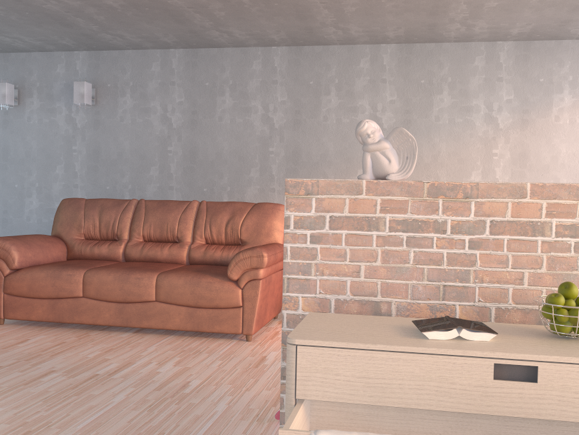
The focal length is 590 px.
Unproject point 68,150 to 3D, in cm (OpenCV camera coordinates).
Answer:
(-231, -70, 623)

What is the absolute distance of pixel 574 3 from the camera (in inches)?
168

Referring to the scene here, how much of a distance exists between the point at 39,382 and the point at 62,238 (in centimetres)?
218

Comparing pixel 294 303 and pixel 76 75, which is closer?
pixel 294 303

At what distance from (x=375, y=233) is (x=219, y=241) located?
118 inches

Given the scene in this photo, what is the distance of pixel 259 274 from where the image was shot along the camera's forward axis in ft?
13.2

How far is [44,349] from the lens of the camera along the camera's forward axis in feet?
12.4

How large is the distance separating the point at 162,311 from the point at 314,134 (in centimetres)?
239

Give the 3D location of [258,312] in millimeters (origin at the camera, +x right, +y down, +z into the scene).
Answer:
(-216, 655, 4079)

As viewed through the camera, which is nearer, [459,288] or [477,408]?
[477,408]

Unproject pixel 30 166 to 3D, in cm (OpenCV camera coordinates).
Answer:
(-274, -54, 632)

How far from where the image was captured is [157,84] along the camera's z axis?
601cm

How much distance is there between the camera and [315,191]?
6.61 feet

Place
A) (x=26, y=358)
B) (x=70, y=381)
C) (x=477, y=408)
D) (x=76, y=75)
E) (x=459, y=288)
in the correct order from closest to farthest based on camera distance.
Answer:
1. (x=477, y=408)
2. (x=459, y=288)
3. (x=70, y=381)
4. (x=26, y=358)
5. (x=76, y=75)

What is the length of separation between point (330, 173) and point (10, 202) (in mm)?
3444

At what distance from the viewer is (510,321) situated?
1896 millimetres

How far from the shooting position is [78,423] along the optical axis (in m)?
2.56

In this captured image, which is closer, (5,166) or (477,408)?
(477,408)

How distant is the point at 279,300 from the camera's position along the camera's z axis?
475cm

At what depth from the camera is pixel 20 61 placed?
6.31 meters

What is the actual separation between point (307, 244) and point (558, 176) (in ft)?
13.2

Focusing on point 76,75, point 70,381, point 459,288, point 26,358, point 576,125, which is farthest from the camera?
point 76,75

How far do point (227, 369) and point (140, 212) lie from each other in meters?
2.05
